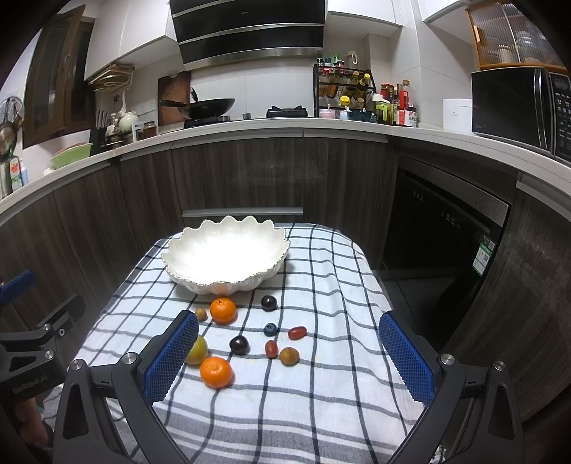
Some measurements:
Query: Which is farther away in this picture, the point at (443, 122) or the point at (341, 321)? Use a full sentence.
Result: Of the point at (443, 122) and the point at (341, 321), the more distant from the viewpoint is the point at (443, 122).
Query: Which one is farther, camera-wise: the point at (258, 282) or the point at (127, 163)? Use a full sentence.
Result: Comparing how far the point at (258, 282) and the point at (127, 163) are from the camera, the farther is the point at (127, 163).
Query: Say whether the point at (117, 167) sits closer to the lens than the point at (415, 386) does.
Result: no
Query: Looking at this photo, what's the depth of the point at (282, 181), in centimeters? Use a full sentence.
Result: Measured from the camera, the point at (282, 181) is 89.0 centimetres away.
Query: Kindly provide the distance between the point at (258, 282) and the point at (282, 181). (in centimeters) Use a full sentence.
Result: The 3D distance between the point at (258, 282) and the point at (282, 181) comes to 60.2 centimetres.
Query: The point at (117, 167) is how far from the point at (415, 386), in centimeters? Use a full sentence.
Result: The straight-line distance between the point at (415, 386) and the point at (117, 167) is 131.6 centimetres.
